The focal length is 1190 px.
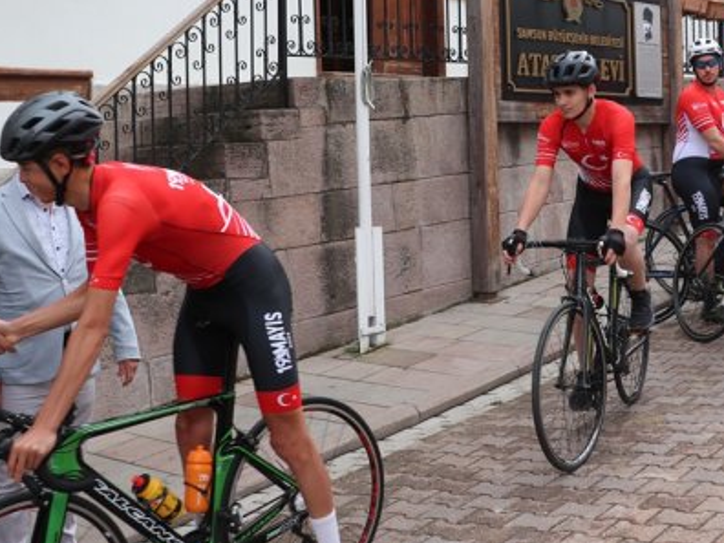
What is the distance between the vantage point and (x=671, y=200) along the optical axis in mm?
10477

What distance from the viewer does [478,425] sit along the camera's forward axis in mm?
7171

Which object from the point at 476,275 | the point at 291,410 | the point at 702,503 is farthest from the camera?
the point at 476,275

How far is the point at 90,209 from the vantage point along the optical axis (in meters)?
3.86

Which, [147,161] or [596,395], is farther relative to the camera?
[147,161]

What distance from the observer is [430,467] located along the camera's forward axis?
21.0 feet

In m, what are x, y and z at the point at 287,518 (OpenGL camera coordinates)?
(-0.28, -0.92, -4.46)

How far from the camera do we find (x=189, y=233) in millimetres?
3959

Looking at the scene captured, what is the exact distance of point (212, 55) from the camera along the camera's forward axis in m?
9.56

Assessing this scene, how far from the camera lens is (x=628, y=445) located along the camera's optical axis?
21.3ft

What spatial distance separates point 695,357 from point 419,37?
12.4ft

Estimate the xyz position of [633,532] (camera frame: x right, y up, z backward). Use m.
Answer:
(1.16, -1.12, -5.17)

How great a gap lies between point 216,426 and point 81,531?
585mm

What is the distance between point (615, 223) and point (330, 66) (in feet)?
21.2

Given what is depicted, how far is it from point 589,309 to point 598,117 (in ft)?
3.55

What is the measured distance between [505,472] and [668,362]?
8.42ft

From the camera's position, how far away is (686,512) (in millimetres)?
5365

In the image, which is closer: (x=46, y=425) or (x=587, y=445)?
(x=46, y=425)

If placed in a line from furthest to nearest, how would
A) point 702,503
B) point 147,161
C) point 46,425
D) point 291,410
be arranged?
point 147,161, point 702,503, point 291,410, point 46,425

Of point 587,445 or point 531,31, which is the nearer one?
point 587,445

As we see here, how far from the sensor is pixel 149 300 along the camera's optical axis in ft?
24.3

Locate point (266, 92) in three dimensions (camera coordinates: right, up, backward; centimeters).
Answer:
(-71, 133, -881)

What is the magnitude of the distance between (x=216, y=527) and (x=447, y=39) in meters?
7.17
